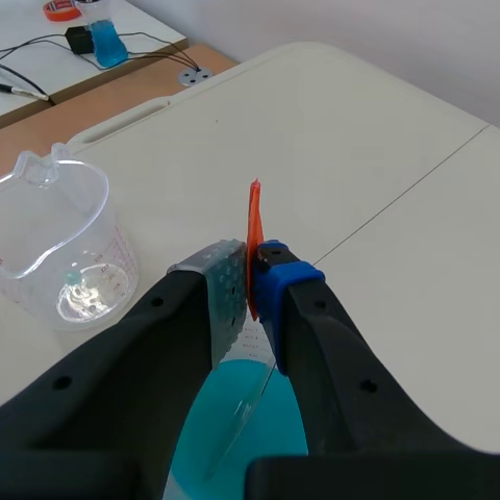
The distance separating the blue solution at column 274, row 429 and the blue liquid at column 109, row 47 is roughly 92 cm.
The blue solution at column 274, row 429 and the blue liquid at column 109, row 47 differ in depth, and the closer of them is the blue solution.
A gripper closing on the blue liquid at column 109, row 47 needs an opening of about 6 cm.
